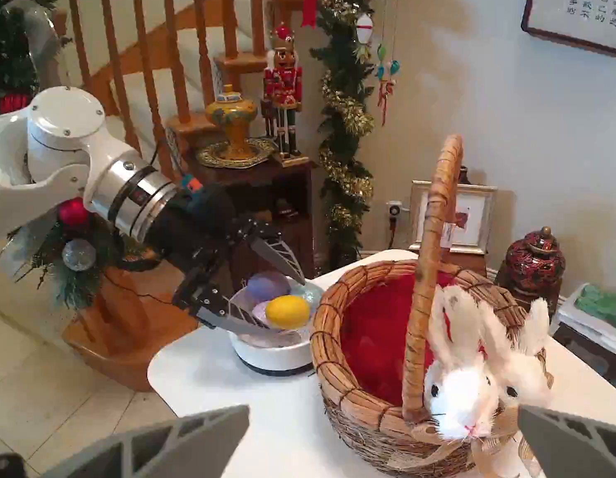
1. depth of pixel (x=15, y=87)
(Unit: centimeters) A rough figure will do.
78
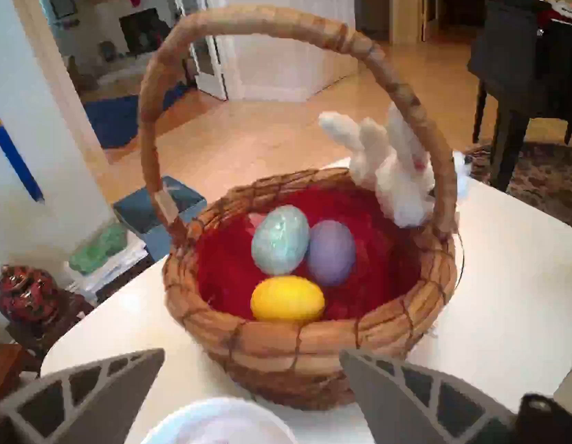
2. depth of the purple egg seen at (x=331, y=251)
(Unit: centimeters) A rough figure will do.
25
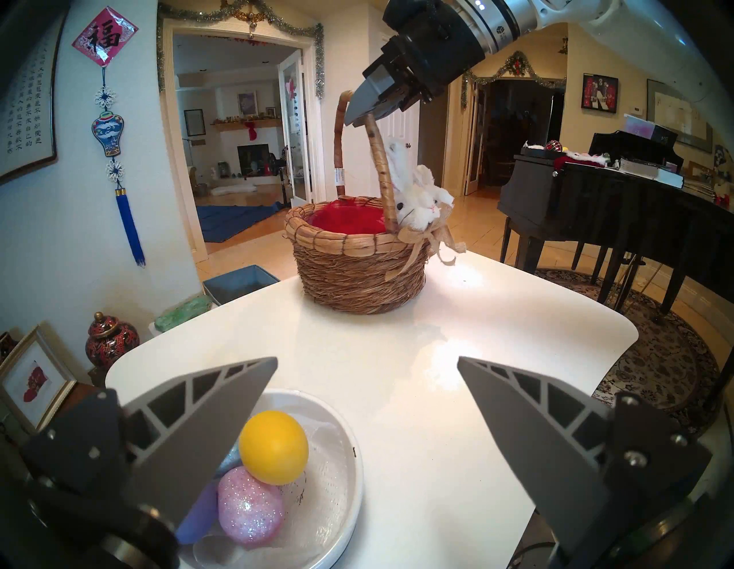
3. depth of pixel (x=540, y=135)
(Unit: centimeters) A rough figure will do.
397
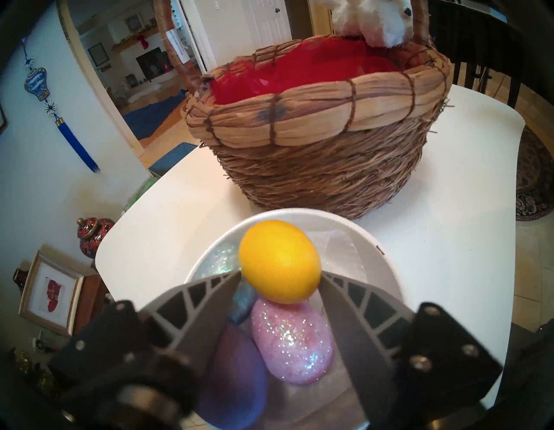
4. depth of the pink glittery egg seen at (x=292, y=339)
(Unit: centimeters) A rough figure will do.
10
